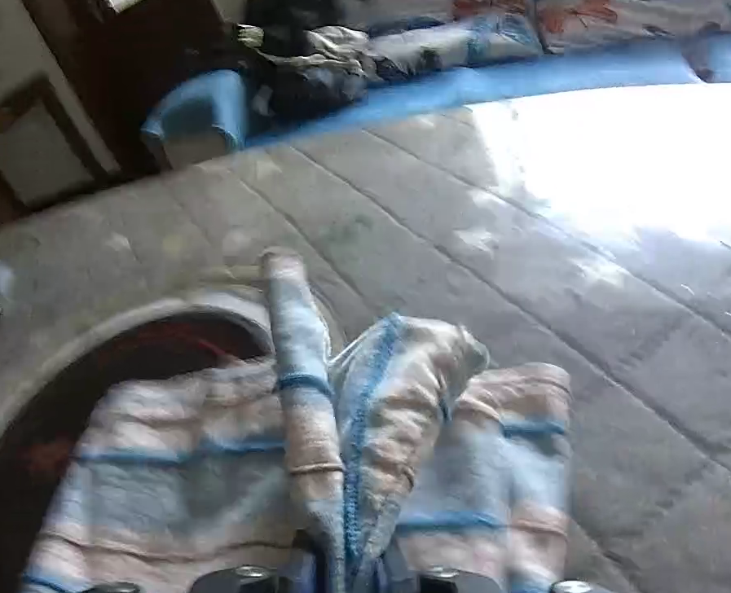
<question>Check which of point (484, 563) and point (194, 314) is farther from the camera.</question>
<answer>point (194, 314)</answer>
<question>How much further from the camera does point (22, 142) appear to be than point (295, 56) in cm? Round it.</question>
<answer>109</answer>
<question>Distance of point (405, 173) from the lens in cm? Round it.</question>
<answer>40</answer>
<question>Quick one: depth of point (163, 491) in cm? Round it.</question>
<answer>19</answer>
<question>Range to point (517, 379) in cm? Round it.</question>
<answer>22</answer>
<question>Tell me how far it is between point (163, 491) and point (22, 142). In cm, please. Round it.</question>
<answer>308</answer>
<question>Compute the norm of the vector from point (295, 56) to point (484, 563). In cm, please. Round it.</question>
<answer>160</answer>
